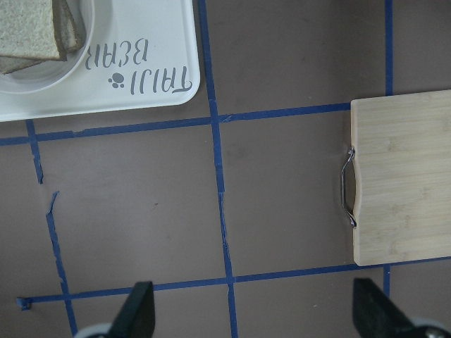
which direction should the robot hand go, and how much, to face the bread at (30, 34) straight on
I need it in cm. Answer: Left: 24.2 cm, then up: 19.4 cm
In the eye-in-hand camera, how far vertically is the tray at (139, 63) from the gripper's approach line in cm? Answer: Up: 16.8 cm
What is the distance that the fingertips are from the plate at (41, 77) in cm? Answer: 40.2 cm
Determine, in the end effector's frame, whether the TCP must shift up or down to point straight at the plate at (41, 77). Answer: Up
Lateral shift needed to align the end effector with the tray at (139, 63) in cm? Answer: Left: 12.4 cm
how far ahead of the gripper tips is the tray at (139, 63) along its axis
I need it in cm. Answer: 27.3 cm
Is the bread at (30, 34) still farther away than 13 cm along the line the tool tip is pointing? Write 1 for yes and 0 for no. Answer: 1
